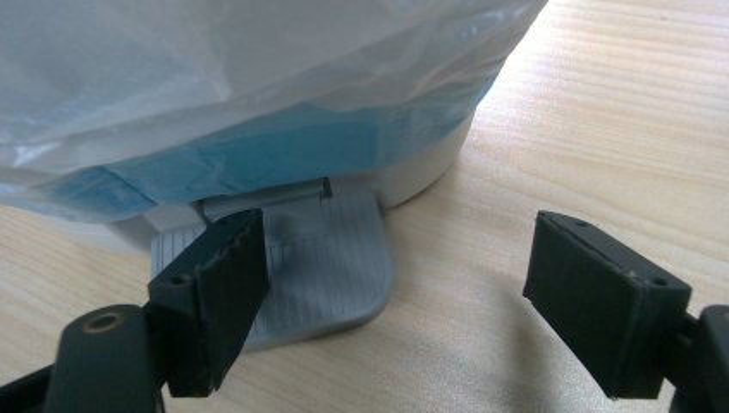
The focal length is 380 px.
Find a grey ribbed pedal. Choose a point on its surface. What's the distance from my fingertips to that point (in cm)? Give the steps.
Where the fingertips would meet: pixel (393, 228), depth: about 11.2 cm
Grey ribbed pedal: pixel (330, 267), depth: about 9.7 cm
Forward = object depth - fingertip depth = 9.7 - 11.2 = -1.5 cm
Right of the fingertips: about -1.7 cm
Down from the fingertips: about 0.9 cm
Straight-line distance = sqrt(forward^2 + right^2 + down^2) = sqrt((-1.5)^2 + (-1.7)^2 + 0.9^2) = 2.4 cm
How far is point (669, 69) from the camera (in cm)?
16.6
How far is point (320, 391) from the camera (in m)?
0.101
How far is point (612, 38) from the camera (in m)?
0.180
